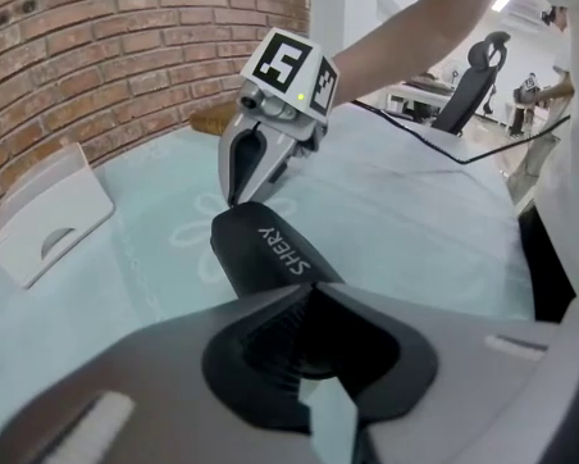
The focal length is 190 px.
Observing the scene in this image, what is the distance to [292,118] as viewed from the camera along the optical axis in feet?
0.579

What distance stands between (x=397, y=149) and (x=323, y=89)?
28.4cm

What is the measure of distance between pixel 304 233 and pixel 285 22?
36.50 inches

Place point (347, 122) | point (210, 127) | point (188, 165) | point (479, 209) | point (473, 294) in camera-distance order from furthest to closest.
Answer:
point (347, 122) → point (210, 127) → point (188, 165) → point (479, 209) → point (473, 294)

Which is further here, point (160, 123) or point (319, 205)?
point (160, 123)

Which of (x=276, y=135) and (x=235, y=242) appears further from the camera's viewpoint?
(x=276, y=135)

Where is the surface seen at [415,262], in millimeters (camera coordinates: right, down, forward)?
(132, 36, 183)

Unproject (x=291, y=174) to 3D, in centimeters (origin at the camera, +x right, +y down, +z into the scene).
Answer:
(0.2, -9.0, 29.6)

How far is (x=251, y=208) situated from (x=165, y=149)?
0.382 metres

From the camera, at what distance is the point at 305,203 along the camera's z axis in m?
0.252

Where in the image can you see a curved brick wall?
(87,22)

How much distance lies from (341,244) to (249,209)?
105 mm

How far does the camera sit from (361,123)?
45.7 centimetres

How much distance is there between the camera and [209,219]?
0.238m

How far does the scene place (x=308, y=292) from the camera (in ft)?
0.357

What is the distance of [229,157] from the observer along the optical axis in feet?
0.688

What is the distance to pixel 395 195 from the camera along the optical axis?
9.98 inches

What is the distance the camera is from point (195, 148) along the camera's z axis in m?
0.380
